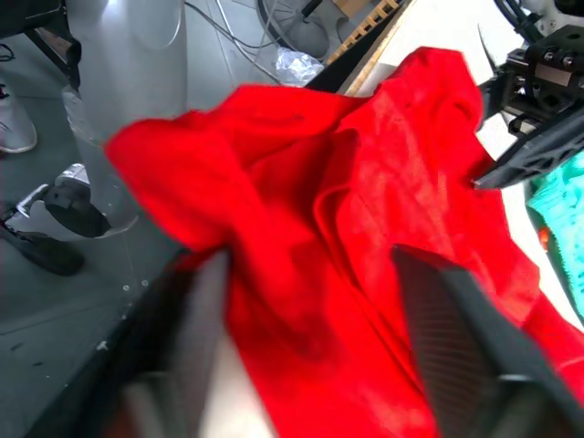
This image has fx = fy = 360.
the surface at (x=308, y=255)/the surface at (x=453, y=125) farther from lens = The surface at (x=453, y=125)
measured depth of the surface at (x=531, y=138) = 17.7 cm
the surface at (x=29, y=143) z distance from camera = 69.1 cm
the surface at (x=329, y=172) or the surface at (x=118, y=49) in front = The surface at (x=329, y=172)
